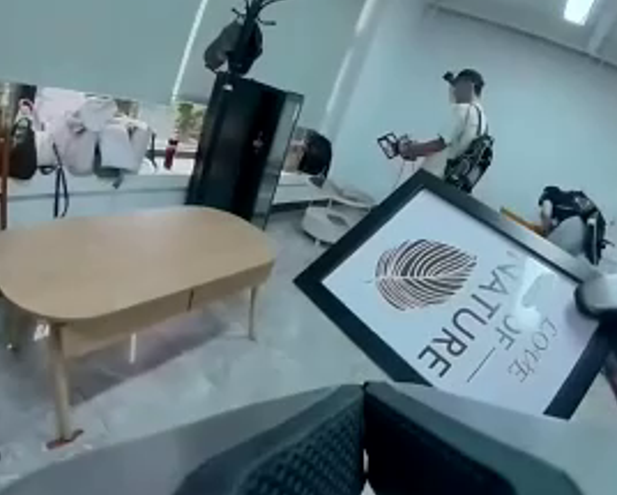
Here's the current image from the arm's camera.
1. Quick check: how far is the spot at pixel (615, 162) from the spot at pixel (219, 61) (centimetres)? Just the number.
375.5
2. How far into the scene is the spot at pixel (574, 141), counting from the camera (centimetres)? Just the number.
287.3
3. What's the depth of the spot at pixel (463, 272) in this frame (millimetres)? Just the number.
228
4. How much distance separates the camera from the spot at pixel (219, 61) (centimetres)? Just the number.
162.1
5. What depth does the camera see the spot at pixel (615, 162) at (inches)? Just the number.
105.4
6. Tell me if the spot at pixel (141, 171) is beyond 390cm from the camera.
No.
